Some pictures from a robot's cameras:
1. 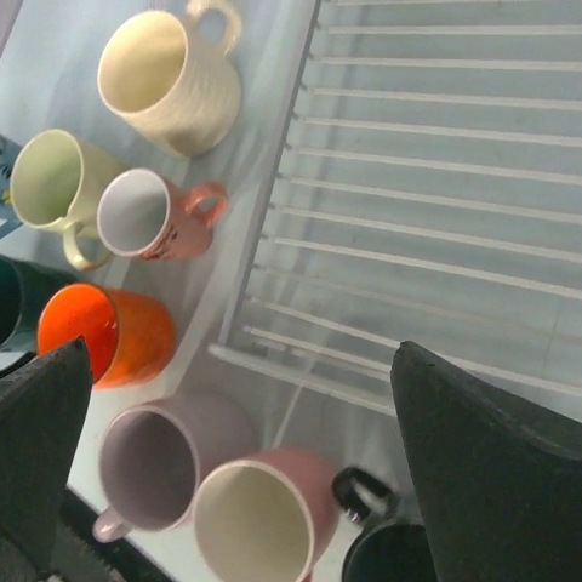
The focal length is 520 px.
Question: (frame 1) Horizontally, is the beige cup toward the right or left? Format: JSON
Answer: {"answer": "left"}

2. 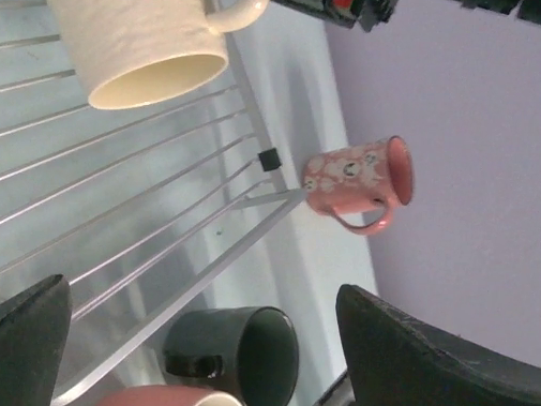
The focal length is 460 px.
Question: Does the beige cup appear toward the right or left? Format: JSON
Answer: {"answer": "left"}

